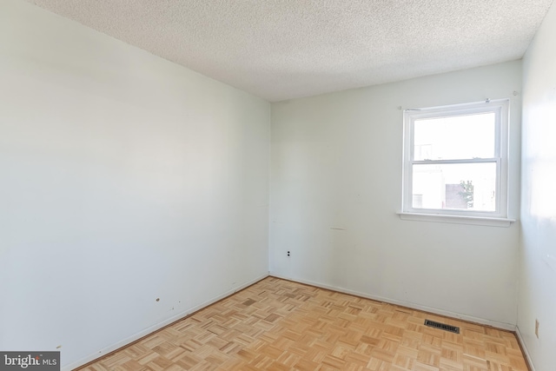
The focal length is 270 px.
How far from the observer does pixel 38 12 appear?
184cm

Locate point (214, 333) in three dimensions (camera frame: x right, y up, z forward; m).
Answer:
(-0.59, -1.36, 2.52)

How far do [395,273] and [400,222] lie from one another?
1.91 ft

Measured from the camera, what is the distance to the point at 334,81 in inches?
124

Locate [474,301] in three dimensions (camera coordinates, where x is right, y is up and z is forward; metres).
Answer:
(1.95, -1.15, 2.71)

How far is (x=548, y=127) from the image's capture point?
5.64 feet

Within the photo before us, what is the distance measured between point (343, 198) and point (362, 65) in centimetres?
155

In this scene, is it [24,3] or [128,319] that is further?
[128,319]

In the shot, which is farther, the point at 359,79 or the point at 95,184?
the point at 359,79

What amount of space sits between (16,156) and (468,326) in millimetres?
3935

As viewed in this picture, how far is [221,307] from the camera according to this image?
306 centimetres

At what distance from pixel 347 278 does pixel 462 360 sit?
1431 millimetres

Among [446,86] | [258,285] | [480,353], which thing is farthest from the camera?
[258,285]

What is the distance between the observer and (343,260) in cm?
347

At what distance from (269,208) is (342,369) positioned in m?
2.37

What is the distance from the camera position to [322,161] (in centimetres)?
363

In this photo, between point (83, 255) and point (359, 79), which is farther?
point (359, 79)

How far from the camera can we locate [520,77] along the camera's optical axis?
2.53 meters

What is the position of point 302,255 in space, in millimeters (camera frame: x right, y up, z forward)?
(344, -965, 3807)

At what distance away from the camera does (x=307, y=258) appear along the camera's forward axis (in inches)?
148

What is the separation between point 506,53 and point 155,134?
127 inches

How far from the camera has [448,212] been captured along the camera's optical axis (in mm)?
2881

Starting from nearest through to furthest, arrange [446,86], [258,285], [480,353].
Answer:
1. [480,353]
2. [446,86]
3. [258,285]
